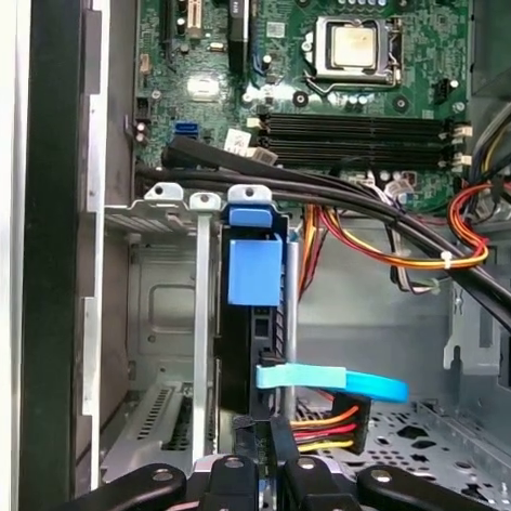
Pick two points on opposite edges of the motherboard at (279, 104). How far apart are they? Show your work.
Actual size ≈ 24.3 cm
Opposite edges: (137, 103), (467, 106)
Apparent size = √((467 − 137)² + (106 − 103)²) = 330 px
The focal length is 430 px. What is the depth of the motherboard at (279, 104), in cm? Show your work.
Depth = focal length × actual size / apparent size = 430 × 24.3 / 330 = 31.7 cm
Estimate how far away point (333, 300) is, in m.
0.331
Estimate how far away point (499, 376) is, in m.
0.279
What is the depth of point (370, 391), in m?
0.166
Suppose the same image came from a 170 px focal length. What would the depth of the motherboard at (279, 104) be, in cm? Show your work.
Depth = focal length × actual size / apparent size = 170 × 24.3 / 330 = 12.5 cm
